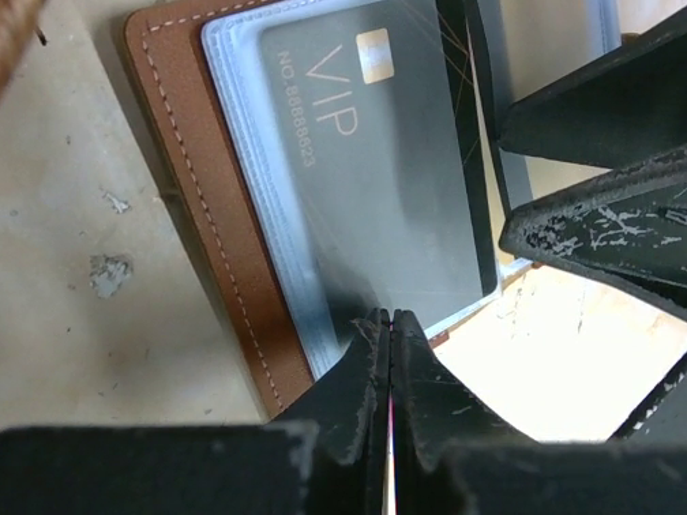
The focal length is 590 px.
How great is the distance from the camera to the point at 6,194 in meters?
0.109

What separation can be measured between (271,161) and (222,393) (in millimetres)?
55

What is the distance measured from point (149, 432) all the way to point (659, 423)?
0.968 ft

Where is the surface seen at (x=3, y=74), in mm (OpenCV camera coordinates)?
(-58, -32, 105)

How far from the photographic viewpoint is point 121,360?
4.97 inches

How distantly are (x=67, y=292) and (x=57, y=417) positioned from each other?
0.025 metres

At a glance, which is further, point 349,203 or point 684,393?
point 684,393

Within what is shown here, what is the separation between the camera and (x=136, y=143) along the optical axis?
0.120m

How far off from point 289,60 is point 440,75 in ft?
0.140

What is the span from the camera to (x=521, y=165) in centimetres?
17.0

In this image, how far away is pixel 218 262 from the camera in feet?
0.419

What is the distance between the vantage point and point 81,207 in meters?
0.116

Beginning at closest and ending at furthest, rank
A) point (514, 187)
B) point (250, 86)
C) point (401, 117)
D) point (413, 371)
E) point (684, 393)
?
point (413, 371) < point (250, 86) < point (401, 117) < point (514, 187) < point (684, 393)

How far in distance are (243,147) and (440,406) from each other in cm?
6.8

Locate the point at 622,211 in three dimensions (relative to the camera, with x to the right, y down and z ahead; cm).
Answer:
(5.8, -1.0, 11.8)

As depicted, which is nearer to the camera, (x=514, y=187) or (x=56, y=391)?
(x=56, y=391)

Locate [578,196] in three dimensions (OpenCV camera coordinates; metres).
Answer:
(0.050, -0.013, 0.120)

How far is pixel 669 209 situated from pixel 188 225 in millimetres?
101

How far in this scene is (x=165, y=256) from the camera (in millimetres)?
127

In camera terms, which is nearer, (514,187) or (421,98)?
(421,98)

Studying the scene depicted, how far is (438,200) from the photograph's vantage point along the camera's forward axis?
154 mm

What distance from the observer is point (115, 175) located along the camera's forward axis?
0.119m

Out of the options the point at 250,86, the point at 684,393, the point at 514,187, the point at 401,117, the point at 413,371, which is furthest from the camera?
the point at 684,393
